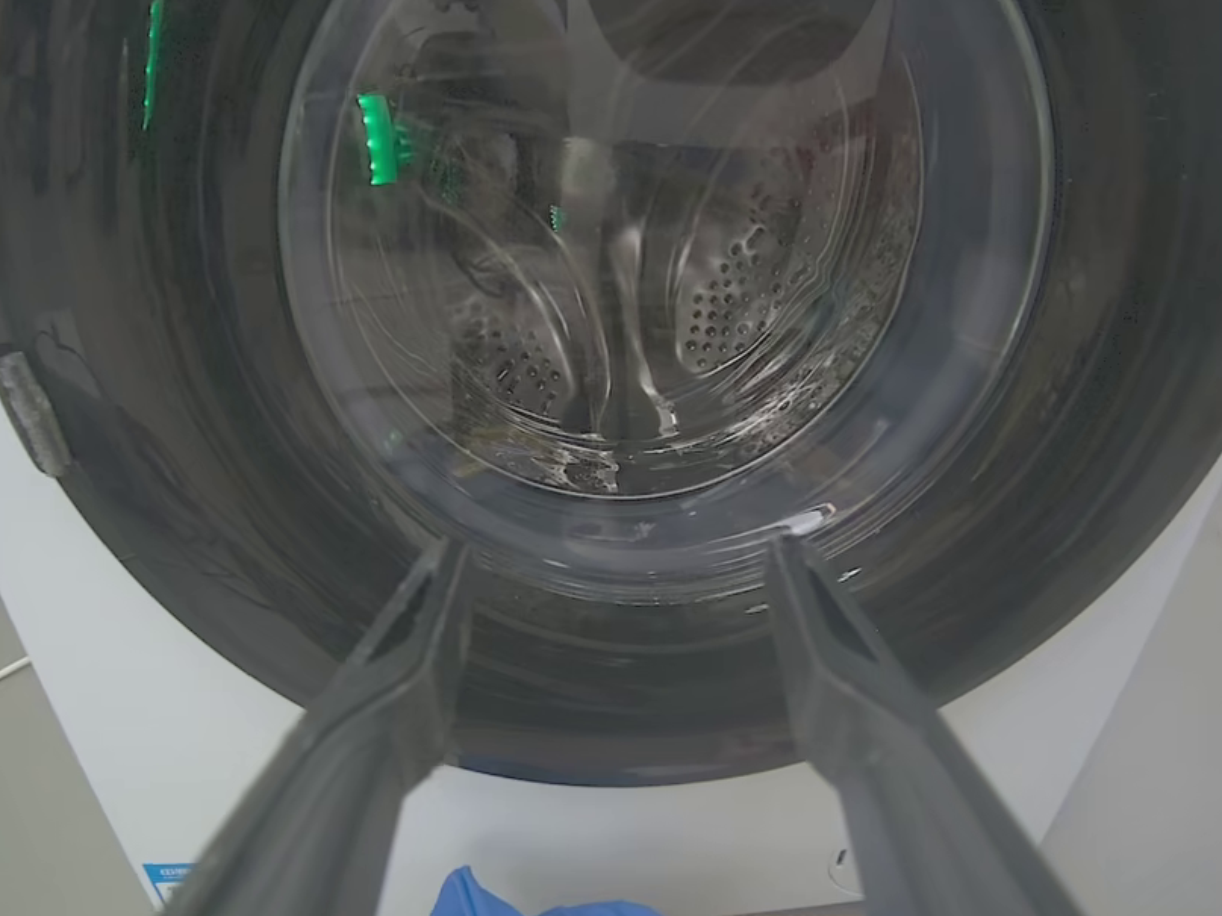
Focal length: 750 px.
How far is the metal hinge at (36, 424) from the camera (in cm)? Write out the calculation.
Actual size ≈ 4.9 cm
Edges: (0, 346), (62, 479)
Apparent size = √((62 − 0)² + (479 − 346)²) = 147 px
Depth = focal length × actual size ÷ apparent size = 750 × 4.9 ÷ 147 = 25.0 cm
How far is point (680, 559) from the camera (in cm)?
38.3
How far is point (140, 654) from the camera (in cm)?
35.5
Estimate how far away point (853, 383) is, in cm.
38.4
